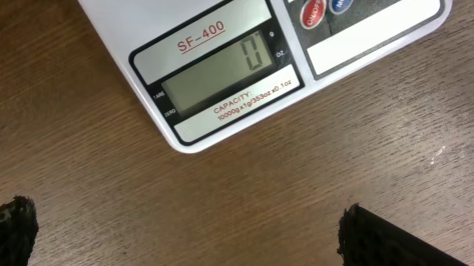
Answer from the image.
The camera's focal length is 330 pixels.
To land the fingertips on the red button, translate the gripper 55 mm to the right, 46 mm up and 82 mm forward.
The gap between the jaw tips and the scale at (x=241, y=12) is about 93 mm.
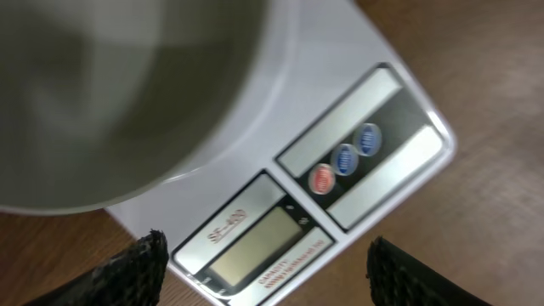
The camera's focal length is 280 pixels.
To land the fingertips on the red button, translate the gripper 25 mm to the right, 1 mm up and 46 mm forward.
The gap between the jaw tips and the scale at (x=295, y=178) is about 47 mm.
